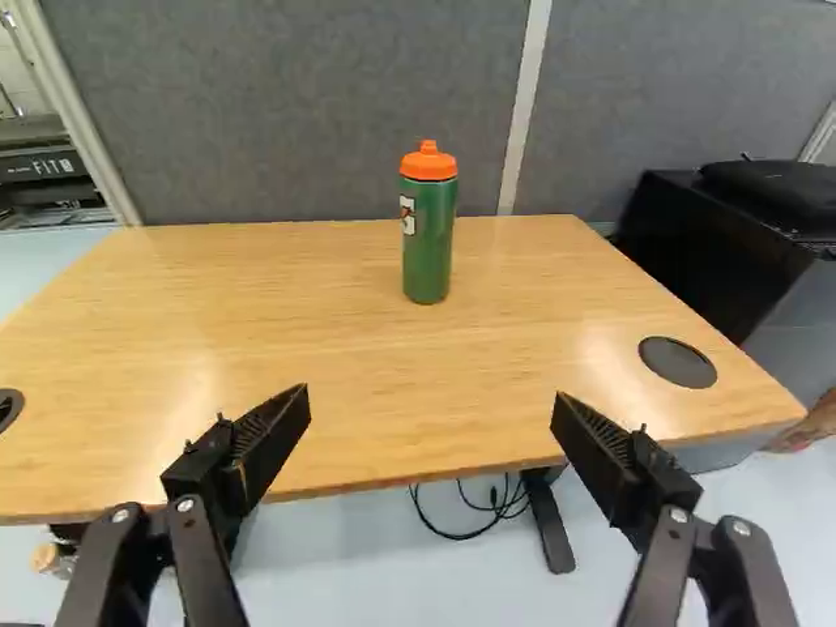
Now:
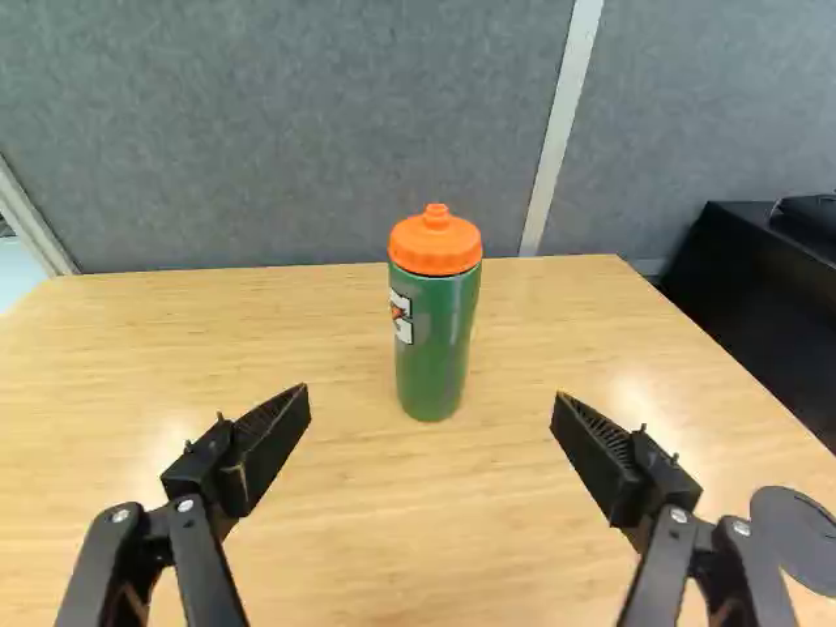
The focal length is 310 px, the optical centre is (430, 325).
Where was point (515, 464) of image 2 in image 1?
[482, 325]
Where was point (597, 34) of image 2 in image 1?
[547, 38]
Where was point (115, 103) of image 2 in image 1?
[188, 86]
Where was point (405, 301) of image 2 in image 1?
[411, 200]
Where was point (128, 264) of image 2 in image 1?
[183, 218]
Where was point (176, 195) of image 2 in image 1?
[228, 160]
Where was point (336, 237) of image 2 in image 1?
[350, 197]
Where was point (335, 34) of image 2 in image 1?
[354, 38]
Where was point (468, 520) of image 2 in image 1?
[450, 348]
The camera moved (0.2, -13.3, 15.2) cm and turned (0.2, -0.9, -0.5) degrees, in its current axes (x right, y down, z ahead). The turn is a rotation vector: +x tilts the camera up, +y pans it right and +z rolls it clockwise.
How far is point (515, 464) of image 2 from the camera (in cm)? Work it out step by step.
In image 1: (482, 325)
Lens distortion: small
Without the rotation = (482, 325) rotated by (-0.2, 0.9, 0.5) degrees = (487, 327)
Disparity in y = 327 - 464 = -137 px
Pixels from centre = 327 - 325 = 2 px
Depth = (focal length · move down - pixels from centre · move ahead) / disparity = (310 · (-13.3) - 2 · 15.2) / (-137) = (-4123 - 30.4) / (-137) = -4153.4 / (-137) = 30.3 cm
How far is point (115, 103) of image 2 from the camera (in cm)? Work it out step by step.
In image 1: (188, 86)
Lens distortion: too large to triangulate
Depth by eye ≈ 39.9 cm
